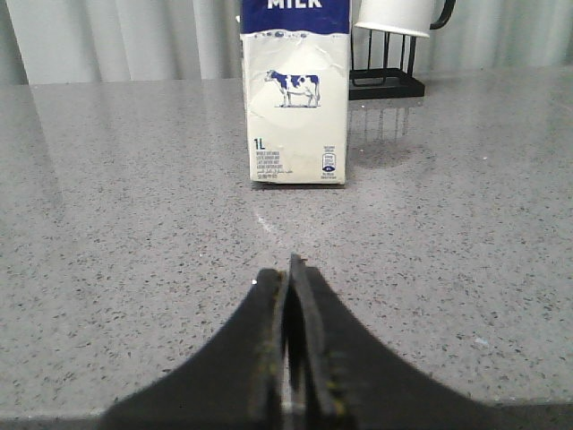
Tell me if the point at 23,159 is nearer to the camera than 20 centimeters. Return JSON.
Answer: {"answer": false}
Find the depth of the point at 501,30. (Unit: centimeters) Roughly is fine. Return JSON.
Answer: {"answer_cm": 74}
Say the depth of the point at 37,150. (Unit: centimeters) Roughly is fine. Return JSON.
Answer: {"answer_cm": 45}
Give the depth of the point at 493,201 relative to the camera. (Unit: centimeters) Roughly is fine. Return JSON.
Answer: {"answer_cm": 32}
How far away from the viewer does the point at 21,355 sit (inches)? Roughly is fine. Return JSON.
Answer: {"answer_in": 8}
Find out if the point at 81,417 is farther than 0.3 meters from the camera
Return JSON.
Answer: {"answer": false}
